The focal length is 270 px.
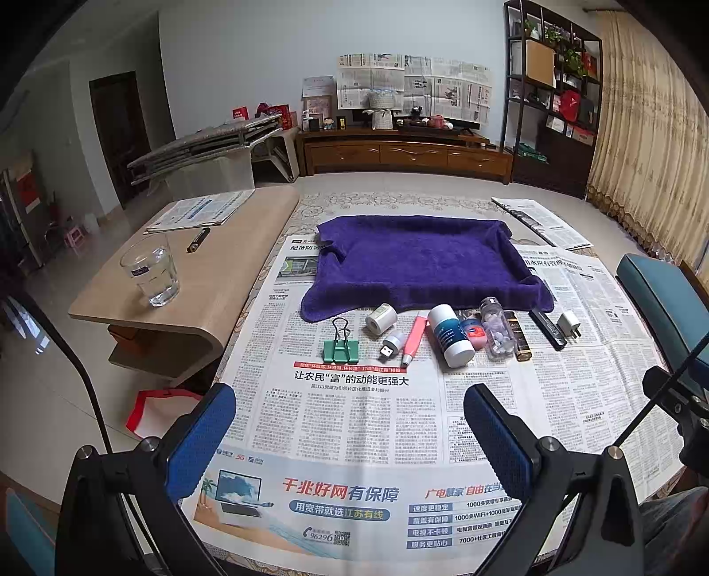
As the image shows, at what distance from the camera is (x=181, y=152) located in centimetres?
110.9

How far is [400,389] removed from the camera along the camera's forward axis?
11.54 inches

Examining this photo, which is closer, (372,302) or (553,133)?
(372,302)

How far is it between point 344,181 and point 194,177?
1.10 meters

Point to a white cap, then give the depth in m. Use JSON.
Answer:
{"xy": [381, 317], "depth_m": 0.336}

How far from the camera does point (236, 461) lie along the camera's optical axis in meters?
0.24

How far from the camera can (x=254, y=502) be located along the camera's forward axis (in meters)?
0.21

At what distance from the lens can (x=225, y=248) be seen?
0.45 m

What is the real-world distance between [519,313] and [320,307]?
30.1 centimetres

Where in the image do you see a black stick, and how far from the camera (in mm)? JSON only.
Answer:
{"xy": [547, 327], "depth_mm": 324}

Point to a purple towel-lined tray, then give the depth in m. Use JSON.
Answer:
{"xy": [417, 262], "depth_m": 0.450}

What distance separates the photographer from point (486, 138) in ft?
6.37

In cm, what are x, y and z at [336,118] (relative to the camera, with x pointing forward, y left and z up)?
(181.1, 10.7, 153.2)

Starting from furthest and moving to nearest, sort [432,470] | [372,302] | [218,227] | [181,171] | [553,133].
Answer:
[553,133]
[181,171]
[218,227]
[372,302]
[432,470]

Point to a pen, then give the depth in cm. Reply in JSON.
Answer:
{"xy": [198, 239], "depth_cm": 46.0}

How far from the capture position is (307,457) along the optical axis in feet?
0.80

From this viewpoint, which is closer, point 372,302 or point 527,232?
point 372,302

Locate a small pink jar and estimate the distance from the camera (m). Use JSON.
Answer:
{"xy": [473, 332], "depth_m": 0.318}

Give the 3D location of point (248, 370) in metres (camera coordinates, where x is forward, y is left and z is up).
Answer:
(0.319, 0.127, -0.077)

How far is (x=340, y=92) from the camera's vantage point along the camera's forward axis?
5.540 feet

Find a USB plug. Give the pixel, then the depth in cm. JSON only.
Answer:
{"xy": [392, 344], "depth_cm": 31.4}

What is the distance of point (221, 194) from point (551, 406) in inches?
33.55

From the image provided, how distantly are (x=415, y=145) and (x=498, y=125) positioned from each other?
999mm
